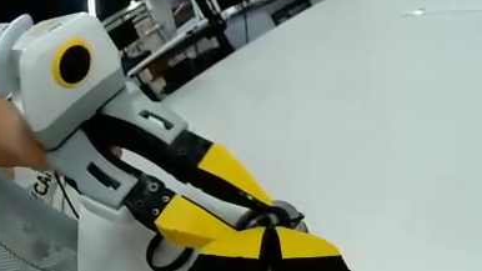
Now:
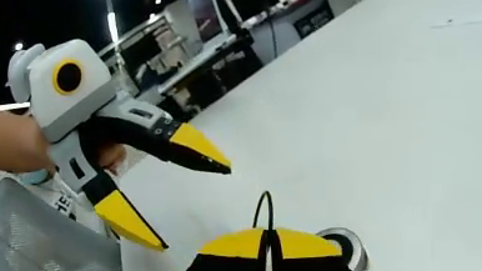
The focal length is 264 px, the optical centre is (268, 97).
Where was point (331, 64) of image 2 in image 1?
[303, 49]
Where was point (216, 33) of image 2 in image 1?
[189, 18]
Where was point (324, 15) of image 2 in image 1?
[302, 7]
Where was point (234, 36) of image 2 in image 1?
[205, 21]
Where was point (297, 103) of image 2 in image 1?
[265, 84]
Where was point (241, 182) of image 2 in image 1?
hidden
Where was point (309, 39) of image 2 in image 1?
[283, 25]
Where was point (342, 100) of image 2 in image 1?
[310, 81]
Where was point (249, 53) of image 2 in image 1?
[221, 39]
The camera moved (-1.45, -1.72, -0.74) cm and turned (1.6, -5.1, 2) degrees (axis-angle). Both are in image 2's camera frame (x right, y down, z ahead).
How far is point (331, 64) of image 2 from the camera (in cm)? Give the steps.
In image 1: (303, 49)
Lens distortion: small
Corrected for the turn = (303, 49) rotated by (-1.6, 5.1, -2) degrees = (325, 54)
Parallax in y = 54 − 64 = -10 px
Pixels from centre = 54 − 97 = -43 px
Depth = (focal length × move down − pixels from centre × move ahead) ÷ parallax = (264 × (-1.72) − (-43) × (-0.74)) ÷ (-10) = (-454.08 − 31.82) ÷ (-10) = -485.9 ÷ (-10) = 48.6 cm
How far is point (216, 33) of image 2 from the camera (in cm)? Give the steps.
In image 1: (189, 18)
Lens distortion: too large to triangulate
Depth ≈ 76.2 cm
